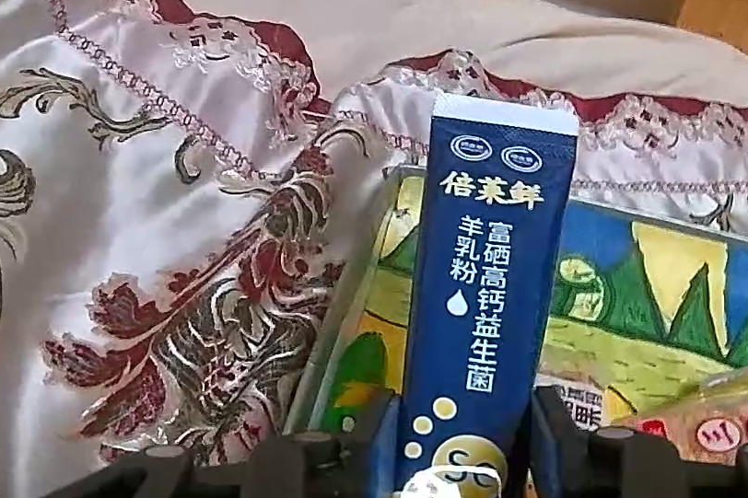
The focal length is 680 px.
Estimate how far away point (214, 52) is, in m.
0.326
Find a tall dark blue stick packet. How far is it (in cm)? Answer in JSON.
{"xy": [502, 162], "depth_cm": 12.3}
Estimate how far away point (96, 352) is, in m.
0.209
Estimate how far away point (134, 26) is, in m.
0.315
